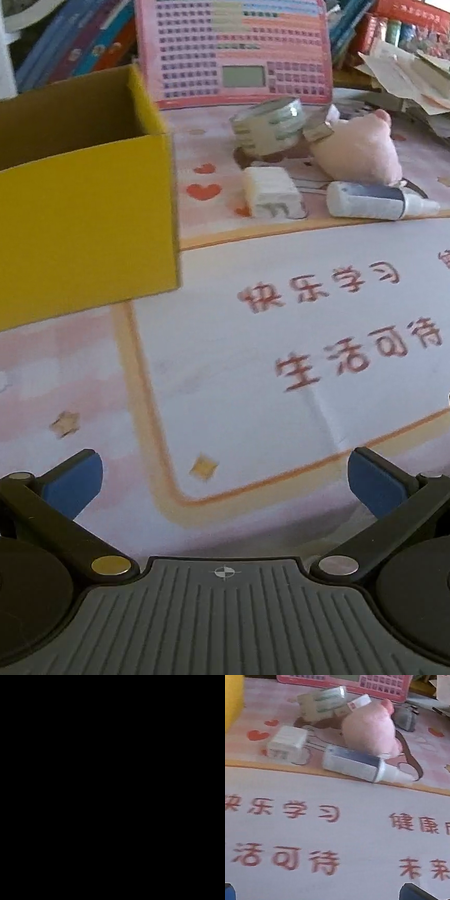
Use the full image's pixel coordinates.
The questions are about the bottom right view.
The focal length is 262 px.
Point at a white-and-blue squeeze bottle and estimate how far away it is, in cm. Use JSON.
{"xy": [356, 764], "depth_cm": 31.4}
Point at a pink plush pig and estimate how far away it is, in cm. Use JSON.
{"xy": [370, 731], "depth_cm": 31.6}
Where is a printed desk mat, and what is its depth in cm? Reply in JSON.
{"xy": [325, 836], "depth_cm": 26.5}
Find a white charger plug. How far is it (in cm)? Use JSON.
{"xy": [286, 743], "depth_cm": 32.4}
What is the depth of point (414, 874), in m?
0.247
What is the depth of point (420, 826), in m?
0.293
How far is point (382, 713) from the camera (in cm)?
31.0
